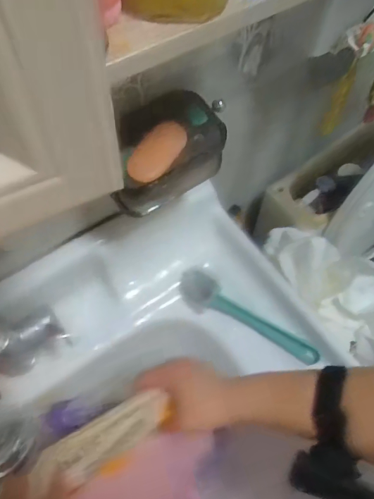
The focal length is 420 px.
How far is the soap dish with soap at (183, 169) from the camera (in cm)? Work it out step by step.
Edges: (111, 195), (226, 130)
Physical span parallel to the image plane ≈ 14.2 cm
Span in pixels = √((226 - 111)² + (195 - 130)²) = 132 px
Depth = focal length · physical span / span in pixels = 420 · 14.2 / 132 = 45.2 cm
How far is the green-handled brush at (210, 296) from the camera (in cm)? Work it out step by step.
Edges: (182, 273), (312, 364)
Physical span parallel to the image plane ≈ 21.8 cm
Span in pixels = √((312 - 182)² + (364 - 273)²) = 159 px
Depth = focal length · physical span / span in pixels = 420 · 21.8 / 159 = 57.6 cm
